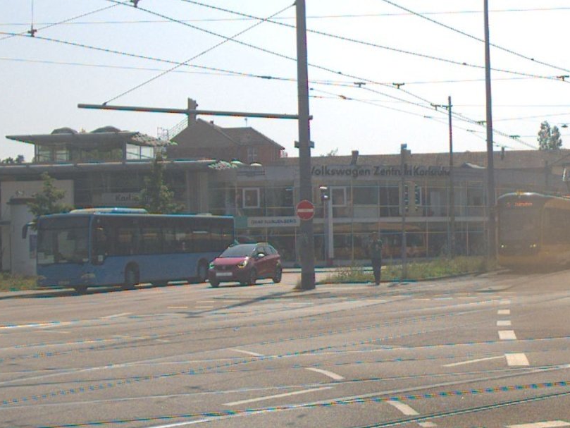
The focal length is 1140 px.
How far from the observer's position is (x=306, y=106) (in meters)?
36.9

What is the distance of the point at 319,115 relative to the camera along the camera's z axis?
1438 inches

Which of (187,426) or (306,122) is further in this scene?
(306,122)

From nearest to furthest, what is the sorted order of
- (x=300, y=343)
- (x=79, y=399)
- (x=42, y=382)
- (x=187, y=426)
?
1. (x=187, y=426)
2. (x=79, y=399)
3. (x=42, y=382)
4. (x=300, y=343)

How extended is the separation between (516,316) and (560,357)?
7.78 meters

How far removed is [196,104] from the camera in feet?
127

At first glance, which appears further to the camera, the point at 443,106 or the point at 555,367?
the point at 443,106

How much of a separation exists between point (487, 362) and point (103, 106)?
1114 inches

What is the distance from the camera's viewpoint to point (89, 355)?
1636 cm

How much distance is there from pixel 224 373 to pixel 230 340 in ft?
16.0

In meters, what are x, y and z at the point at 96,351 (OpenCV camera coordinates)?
(-2.73, 1.92, 17.10)

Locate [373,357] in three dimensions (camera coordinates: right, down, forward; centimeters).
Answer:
(114, 176, 1459)

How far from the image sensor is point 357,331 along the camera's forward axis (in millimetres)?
19233

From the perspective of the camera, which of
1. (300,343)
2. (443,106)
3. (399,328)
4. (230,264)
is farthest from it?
(230,264)

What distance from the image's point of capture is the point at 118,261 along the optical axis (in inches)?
1756

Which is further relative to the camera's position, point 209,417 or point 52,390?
point 52,390

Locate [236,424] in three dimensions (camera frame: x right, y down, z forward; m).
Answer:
(-0.40, 1.68, 9.60)

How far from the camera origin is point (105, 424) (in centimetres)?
983

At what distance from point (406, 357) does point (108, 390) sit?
163 inches

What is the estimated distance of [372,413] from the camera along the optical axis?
9.80 meters

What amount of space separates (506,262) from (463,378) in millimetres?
38066

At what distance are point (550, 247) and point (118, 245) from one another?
744 inches

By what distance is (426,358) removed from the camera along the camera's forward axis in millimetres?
14124
